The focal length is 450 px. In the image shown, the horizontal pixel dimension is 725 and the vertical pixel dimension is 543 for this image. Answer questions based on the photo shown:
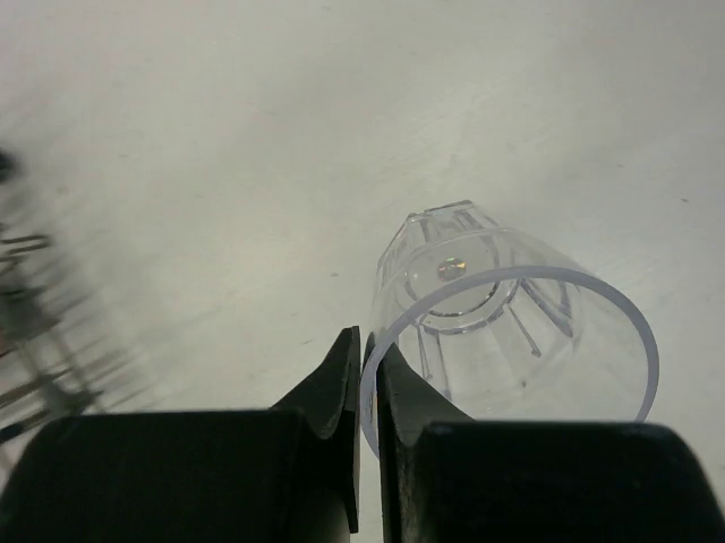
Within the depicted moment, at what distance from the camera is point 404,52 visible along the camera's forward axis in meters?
0.311

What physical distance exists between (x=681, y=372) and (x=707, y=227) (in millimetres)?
101

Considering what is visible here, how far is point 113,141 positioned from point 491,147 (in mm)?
304

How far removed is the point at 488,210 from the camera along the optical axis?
1.039 ft

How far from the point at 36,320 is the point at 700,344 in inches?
21.22

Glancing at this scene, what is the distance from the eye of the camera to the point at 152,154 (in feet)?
1.189

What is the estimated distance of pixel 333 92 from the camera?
1.066 ft

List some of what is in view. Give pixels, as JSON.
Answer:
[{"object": "clear glass", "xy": [503, 304]}]

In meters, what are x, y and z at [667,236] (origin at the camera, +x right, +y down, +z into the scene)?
(0.199, -0.028, 0.296)

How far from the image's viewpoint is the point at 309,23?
32.0cm

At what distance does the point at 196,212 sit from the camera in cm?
36.3

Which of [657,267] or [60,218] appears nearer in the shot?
[657,267]

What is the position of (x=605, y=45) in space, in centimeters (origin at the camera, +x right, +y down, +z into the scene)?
(15.2, -15.1, 28.5)

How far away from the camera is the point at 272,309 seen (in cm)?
36.3

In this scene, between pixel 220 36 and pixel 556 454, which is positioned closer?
pixel 556 454

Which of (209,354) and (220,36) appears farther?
(209,354)

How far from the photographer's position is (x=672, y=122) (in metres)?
0.285

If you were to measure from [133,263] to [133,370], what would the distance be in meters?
0.100
